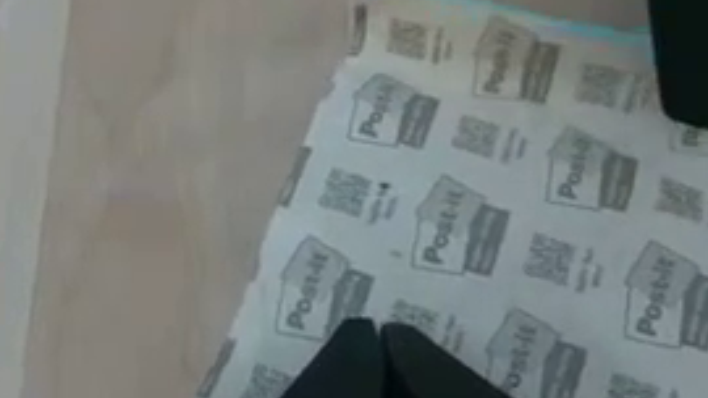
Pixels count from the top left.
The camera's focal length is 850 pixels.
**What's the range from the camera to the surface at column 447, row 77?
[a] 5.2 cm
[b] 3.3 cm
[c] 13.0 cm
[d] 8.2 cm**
c

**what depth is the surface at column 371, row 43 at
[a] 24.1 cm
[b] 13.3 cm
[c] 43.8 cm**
b

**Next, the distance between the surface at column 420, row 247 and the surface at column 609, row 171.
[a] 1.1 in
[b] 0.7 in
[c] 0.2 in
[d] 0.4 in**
a

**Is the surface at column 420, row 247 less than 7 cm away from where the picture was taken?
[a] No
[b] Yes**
a

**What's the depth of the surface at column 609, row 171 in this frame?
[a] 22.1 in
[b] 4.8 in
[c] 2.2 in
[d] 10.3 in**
b

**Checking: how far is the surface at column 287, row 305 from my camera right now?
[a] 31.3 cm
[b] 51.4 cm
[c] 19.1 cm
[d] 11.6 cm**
d

